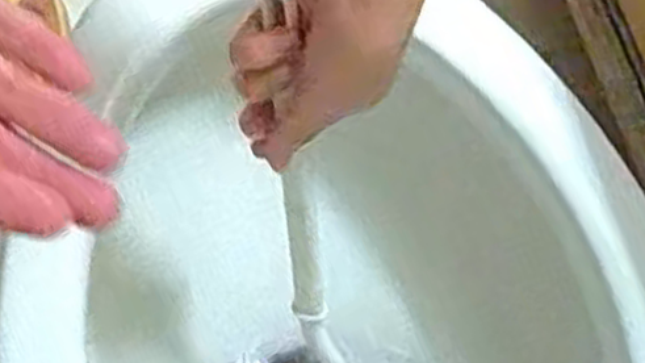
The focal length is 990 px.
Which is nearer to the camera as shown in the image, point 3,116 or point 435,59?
point 3,116

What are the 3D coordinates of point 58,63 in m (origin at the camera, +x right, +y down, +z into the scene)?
(-0.076, -0.034, 0.279)

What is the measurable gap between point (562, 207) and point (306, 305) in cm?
15.2

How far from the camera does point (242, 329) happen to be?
25.41 inches

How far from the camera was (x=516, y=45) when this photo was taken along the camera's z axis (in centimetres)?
56.5

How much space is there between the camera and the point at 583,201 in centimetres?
54.9

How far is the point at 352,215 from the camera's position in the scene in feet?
2.257

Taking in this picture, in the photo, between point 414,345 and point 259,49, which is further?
point 414,345

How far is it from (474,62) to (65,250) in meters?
0.246

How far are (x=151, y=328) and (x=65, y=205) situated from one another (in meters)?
0.390

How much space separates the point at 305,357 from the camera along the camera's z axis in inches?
25.38

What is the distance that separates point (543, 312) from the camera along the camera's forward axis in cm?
60.3

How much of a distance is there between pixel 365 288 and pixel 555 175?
0.580ft

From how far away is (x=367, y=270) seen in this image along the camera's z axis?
0.683m

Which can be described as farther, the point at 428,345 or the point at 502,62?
the point at 428,345

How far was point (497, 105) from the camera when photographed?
561 millimetres

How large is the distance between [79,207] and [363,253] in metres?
0.432

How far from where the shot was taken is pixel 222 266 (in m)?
0.647

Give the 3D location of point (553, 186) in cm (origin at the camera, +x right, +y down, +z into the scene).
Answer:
(12.7, 0.3, 55.6)

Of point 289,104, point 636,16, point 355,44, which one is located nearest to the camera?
point 355,44

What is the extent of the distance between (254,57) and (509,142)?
193 mm

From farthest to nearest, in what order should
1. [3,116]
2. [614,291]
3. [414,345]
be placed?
[414,345], [614,291], [3,116]

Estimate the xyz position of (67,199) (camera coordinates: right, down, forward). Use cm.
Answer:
(-6.9, 0.5, 26.4)
